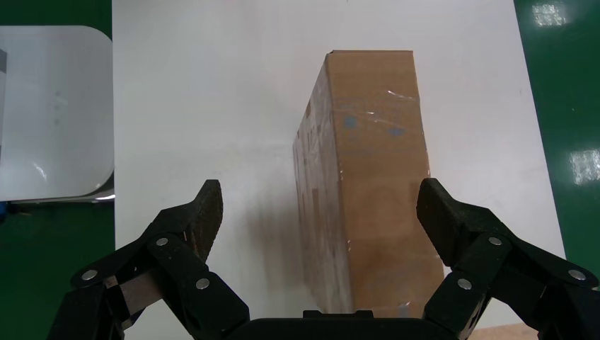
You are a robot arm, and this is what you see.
The depth of the box seen at (375, 190) is 153 millimeters.
Point (122, 256) has a depth from the camera of 94 millimeters.
The photo places point (96, 219) at a depth of 825 millimeters.
Measured from the camera, point (498, 231) is 105 millimeters away.
Point (150, 171) and the box seen at (375, 190) are 332 millimeters apart.
The depth of point (244, 120) is 403 millimeters.
